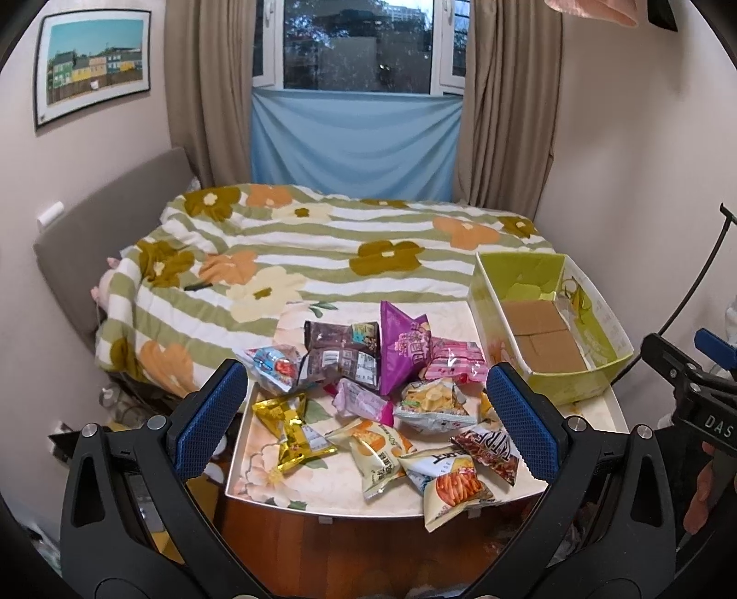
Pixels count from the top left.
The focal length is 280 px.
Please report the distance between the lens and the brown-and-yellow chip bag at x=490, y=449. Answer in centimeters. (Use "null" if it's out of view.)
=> 30.6 centimetres
